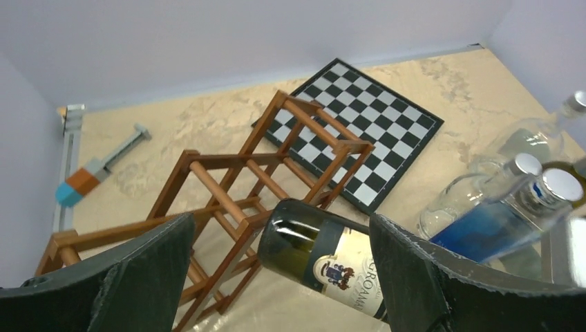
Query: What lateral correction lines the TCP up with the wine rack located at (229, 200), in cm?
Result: left 6.7 cm
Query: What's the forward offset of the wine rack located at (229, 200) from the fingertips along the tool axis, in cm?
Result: 10.9 cm
